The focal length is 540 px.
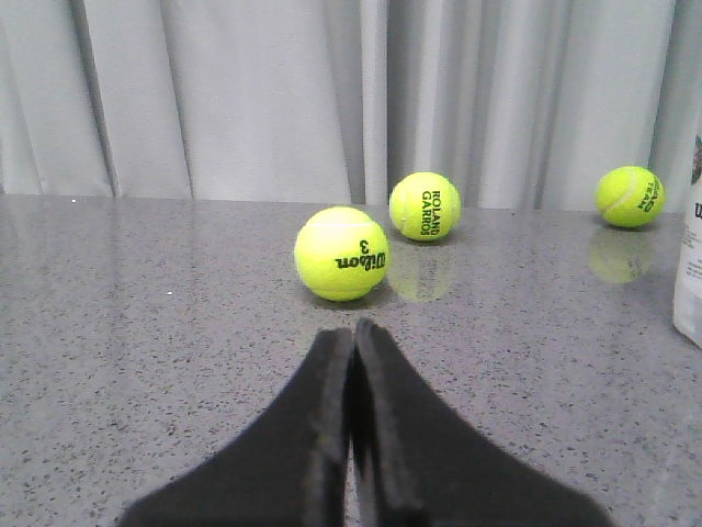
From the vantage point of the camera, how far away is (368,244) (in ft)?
1.20

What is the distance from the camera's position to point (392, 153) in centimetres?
66.3

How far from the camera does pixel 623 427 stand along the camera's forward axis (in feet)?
0.87

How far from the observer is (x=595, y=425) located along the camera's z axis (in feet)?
0.87

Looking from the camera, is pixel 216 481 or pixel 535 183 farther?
pixel 535 183

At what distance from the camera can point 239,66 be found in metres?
0.62

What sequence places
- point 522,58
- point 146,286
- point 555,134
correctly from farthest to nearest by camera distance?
point 555,134 > point 522,58 > point 146,286

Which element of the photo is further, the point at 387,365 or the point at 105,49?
the point at 105,49

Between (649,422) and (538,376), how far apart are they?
0.06 metres

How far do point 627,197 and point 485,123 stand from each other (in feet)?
0.59

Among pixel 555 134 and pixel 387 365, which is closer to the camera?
pixel 387 365

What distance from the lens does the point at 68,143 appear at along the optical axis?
0.65 m

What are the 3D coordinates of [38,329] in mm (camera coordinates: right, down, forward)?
(-203, 59, 351)

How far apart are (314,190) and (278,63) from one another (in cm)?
15.4

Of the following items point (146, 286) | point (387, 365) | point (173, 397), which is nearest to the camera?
point (387, 365)

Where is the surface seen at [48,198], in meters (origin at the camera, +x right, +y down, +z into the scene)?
(-0.376, -0.051, 0.673)

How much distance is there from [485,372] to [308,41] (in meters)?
0.44

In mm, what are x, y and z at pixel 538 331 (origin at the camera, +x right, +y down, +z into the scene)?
(123, 61, 358)

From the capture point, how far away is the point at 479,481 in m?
0.06

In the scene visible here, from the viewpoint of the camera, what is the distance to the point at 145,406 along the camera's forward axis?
0.903 feet

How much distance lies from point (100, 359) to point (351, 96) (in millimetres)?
432

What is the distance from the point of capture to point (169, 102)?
632 mm

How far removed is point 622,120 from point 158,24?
0.54m
